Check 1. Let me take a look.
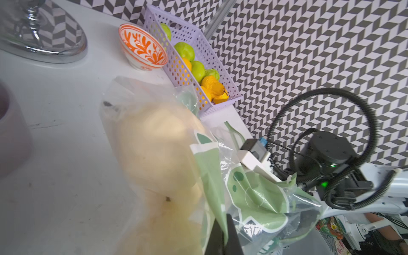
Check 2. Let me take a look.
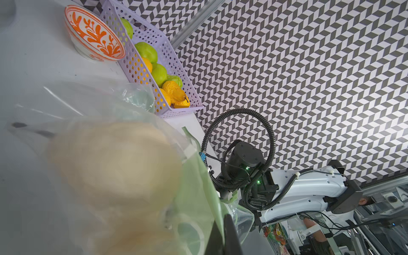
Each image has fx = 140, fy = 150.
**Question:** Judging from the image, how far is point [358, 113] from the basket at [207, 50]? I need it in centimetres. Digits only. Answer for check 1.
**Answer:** 62.4

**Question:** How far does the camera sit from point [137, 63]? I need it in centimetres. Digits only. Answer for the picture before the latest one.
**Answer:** 35.4

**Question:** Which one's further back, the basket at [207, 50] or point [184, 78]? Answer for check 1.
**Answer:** basket at [207, 50]

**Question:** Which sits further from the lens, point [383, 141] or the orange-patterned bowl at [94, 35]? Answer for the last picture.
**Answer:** point [383, 141]

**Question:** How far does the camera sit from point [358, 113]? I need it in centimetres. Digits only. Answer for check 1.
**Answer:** 53.6

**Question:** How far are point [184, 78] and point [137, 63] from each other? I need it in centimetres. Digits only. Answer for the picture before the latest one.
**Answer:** 12.0

